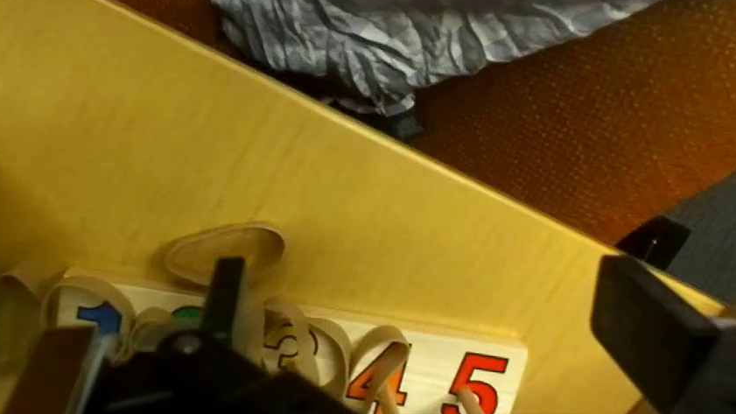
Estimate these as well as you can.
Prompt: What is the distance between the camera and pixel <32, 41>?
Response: Roughly 25.8 centimeters

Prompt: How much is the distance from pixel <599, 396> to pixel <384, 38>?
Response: Roughly 22.9 centimeters

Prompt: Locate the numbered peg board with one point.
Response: <430, 374>

